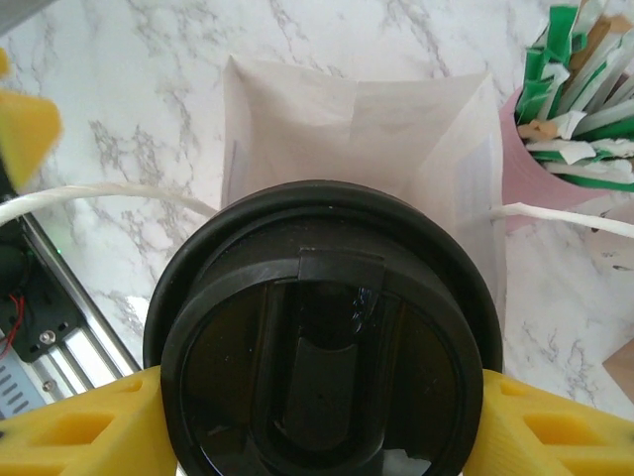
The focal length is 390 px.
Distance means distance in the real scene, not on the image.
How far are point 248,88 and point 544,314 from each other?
15.11 inches

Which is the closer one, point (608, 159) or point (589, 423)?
point (589, 423)

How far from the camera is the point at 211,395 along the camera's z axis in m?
0.08

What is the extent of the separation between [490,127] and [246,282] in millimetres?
146

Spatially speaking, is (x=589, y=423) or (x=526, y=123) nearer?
(x=589, y=423)

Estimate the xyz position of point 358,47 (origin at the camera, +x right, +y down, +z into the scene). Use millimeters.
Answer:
(49, -231, 463)

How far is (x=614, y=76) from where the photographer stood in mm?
241

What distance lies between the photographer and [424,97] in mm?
194

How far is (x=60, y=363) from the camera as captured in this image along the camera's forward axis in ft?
1.33

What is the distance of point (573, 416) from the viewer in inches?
2.76

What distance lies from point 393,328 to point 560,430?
0.114ft

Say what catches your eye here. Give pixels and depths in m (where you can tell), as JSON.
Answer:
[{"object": "takeout coffee", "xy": [322, 347], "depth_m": 0.081}, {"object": "white paper bag", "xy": [347, 129]}]

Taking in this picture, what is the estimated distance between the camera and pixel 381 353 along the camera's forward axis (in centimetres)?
7.9

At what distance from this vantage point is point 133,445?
71 millimetres

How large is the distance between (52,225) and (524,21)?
598 mm

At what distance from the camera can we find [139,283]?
418 mm

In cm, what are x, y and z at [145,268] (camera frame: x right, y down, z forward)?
(-18.6, 2.9, 42.1)

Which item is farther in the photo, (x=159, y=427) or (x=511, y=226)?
(x=511, y=226)
